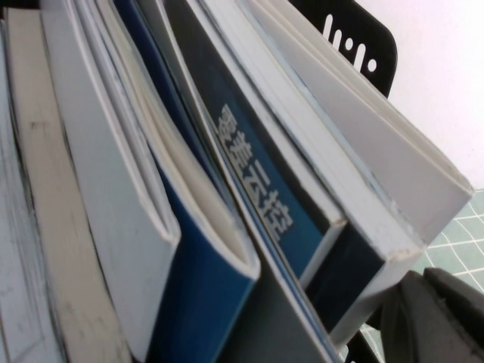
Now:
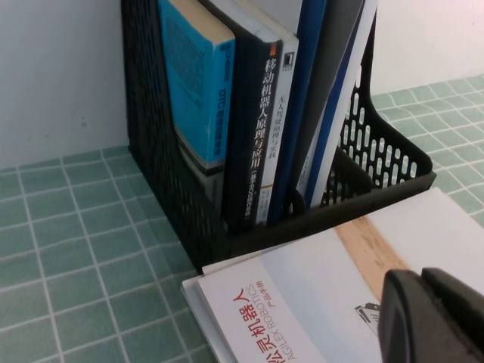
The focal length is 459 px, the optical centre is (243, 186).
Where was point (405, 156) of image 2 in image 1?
out of view
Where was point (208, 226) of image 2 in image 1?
out of view
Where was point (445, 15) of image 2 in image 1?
[443, 137]
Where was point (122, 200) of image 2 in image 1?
out of view
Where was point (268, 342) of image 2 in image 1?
out of view
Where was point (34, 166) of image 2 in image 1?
out of view
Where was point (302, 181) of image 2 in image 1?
out of view
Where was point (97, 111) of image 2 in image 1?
out of view
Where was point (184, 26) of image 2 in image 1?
out of view
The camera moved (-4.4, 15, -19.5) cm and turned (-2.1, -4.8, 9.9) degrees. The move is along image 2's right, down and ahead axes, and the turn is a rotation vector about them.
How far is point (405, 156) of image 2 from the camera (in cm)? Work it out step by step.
Match in image 1: out of view, so can't triangulate
Depth by eye ≈ 52.8 cm
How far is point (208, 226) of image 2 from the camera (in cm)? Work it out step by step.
Match in image 1: out of view, so can't triangulate
Depth by eye ≈ 41.4 cm
